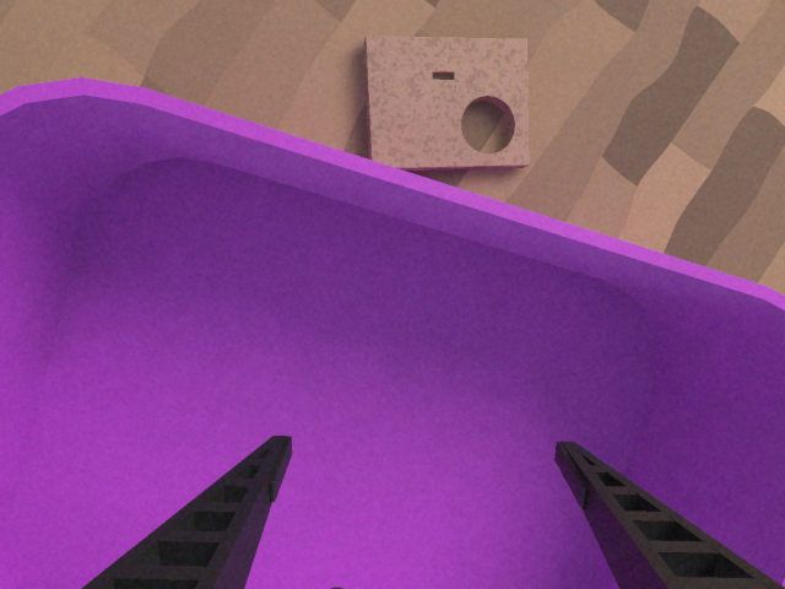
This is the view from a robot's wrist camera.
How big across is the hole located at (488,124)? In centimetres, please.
3
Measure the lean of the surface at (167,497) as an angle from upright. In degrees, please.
90
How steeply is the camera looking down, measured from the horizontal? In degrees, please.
79
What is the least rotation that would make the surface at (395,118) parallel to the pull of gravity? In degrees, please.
90
